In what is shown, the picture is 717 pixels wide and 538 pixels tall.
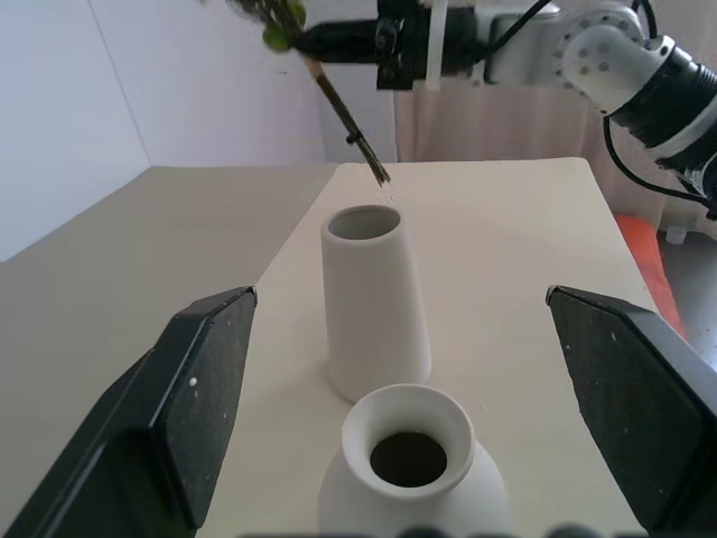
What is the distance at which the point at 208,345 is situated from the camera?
73mm

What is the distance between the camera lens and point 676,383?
0.063 metres

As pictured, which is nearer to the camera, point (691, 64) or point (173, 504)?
point (173, 504)

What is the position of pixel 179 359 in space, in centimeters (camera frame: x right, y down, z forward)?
(-2.7, 1.3, 6.6)

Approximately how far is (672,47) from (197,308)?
36.4cm

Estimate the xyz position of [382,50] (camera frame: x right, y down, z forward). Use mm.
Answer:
(17, -162, 321)

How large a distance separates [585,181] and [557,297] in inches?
25.40

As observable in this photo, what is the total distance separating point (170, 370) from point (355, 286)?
0.258m

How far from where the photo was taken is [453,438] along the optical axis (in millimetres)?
179

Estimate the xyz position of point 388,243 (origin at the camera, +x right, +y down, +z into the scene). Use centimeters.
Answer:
(2.0, -2.0, 31.1)

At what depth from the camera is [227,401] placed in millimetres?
81

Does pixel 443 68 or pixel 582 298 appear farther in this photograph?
pixel 443 68

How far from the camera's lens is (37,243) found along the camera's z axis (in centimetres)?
69.0

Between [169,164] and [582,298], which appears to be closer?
[582,298]

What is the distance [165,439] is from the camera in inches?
2.32

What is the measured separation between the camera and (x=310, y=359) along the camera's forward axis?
16.12 inches

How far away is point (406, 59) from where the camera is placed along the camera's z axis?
1.068 feet

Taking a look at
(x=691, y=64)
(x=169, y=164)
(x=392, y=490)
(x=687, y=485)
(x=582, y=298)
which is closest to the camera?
(x=687, y=485)

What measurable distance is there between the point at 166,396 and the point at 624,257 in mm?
526

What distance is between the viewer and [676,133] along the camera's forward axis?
1.023ft

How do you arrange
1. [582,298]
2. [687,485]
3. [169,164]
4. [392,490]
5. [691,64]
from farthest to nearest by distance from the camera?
1. [169,164]
2. [691,64]
3. [392,490]
4. [582,298]
5. [687,485]

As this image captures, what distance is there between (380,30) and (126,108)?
2.336 ft

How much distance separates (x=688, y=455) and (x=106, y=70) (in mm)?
977
